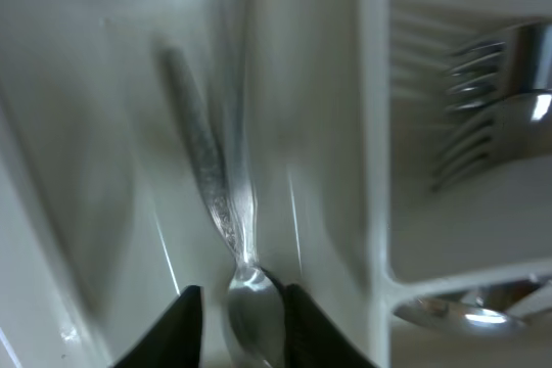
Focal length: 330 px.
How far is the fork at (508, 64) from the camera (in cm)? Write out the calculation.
True span ≈ 2.3 cm
Edge pixels: (501, 29), (514, 94)
Span in the image = sqrt((514 - 501)^2 + (94 - 29)^2) = 66 px
Depth = focal length * true span / span in the image = 330 * 2.3 / 66 = 11.5 cm
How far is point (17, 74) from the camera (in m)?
0.110
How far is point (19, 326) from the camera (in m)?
0.148
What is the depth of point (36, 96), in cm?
11.3
